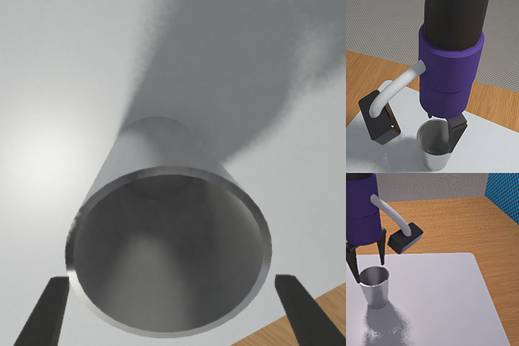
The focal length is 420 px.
Q1. I'd like the distance from the camera to the point at column 196, row 75. Roughly is fine.
A1. around 0.21 meters

Q2. how far away is the point at column 255, row 79 from the cup located at column 166, row 236
Roughly is fine.
A2. around 0.09 meters

Q3. which one is more distant the point at column 154, row 298 or the point at column 153, row 237
A3. the point at column 153, row 237

